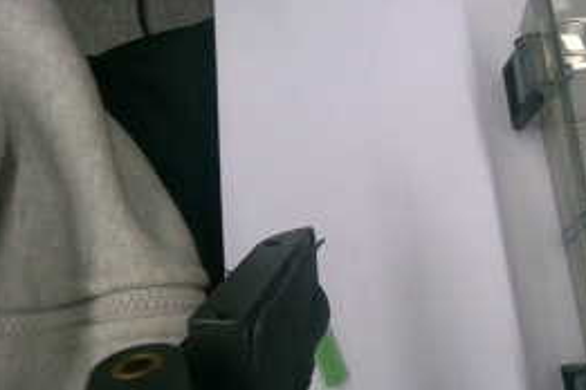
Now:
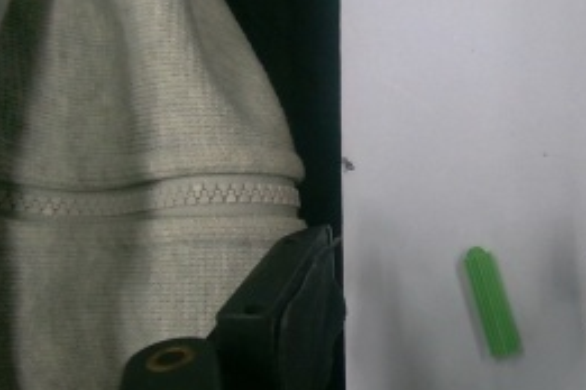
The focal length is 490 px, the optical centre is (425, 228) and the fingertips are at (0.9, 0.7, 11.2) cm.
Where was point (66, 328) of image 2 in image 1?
out of view
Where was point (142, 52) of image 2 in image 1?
[85, 209]
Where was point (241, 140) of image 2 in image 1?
[158, 262]
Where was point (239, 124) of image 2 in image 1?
[156, 251]
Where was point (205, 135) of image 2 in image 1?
[131, 261]
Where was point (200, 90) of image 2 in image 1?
[128, 231]
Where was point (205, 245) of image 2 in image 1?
[132, 339]
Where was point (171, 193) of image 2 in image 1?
[107, 305]
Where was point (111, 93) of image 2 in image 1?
[59, 237]
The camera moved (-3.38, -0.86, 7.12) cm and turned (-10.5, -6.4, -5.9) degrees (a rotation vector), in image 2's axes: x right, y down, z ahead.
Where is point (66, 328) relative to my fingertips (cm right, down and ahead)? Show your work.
Same point in image 1: out of view, so can't triangulate
Depth: about 13.8 cm
Right of the camera = (x - centre x) * depth / focal length = (66 - 425) * 13.8 / 490 = -10.1 cm
Down from the camera = (y - centre y) * depth / focal length = (328 - 228) * 13.8 / 490 = 2.8 cm
From the fingertips = (right, down, depth) - fingertips = (-10.1, 2.8, 13.8) - (0.9, 0.7, 11.2) = (-11.0, 2.1, 2.6) cm
Between the fingers? no
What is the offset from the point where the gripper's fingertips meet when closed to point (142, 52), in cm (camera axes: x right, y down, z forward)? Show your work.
Same point in image 1: (85, 209)
Lens distortion: small
With the camera's turn undone = (85, 209) rotated by (10.5, 6.4, 5.9) degrees = (160, 91)
Disparity in y = 91 - 52 = 39 px
Pixels from centre = 91 - 228 = -137 px
Depth = (focal length * move down - pixels from centre * move ahead) / disparity = (490 * (-0.86) - (-137) * 7.12) / 39 = (-421.4 - (-975.44)) / 39 = 554.04 / 39 = 14.2 cm
Right of the camera = (x - centre x) * depth / focal length = (142 - 425) * 14.2 / 490 = -8.2 cm
Down from the camera = (y - centre y) * depth / focal length = (52 - 228) * 14.2 / 490 = -5.1 cm
From the fingertips = (right, down, depth) - fingertips = (-8.2, -5.1, 14.2) - (0.9, 0.7, 11.2) = (-9.1, -5.8, 3.0) cm
Between the fingers? no
